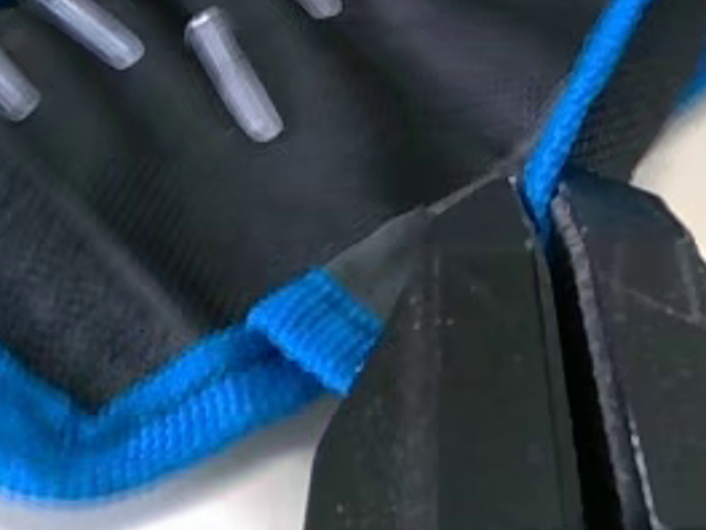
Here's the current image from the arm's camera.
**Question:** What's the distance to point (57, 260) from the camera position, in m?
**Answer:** Point (57, 260) sits about 0.134 metres away.

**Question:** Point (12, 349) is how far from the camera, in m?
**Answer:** About 0.130 metres from the camera.

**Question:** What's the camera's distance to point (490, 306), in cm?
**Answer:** It's about 7.1 centimetres away.

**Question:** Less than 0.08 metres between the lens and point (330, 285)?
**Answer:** no

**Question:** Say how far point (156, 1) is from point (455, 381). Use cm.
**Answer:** Close to 11.3 centimetres.

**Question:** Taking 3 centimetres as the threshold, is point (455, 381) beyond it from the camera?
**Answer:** yes

